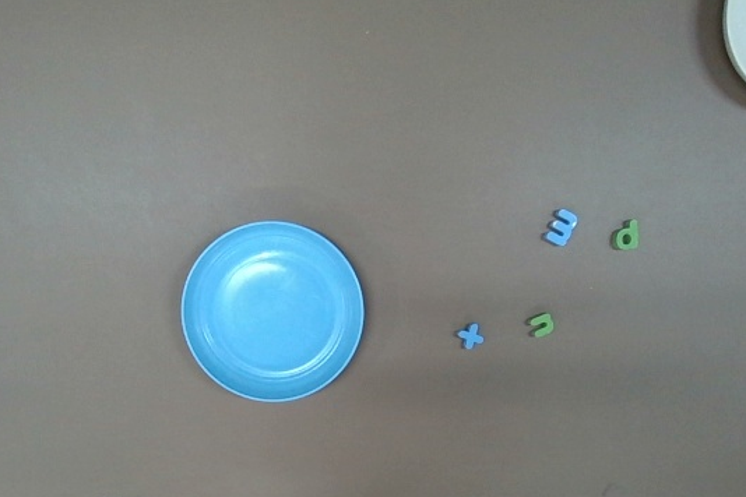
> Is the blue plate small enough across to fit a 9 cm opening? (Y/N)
N.
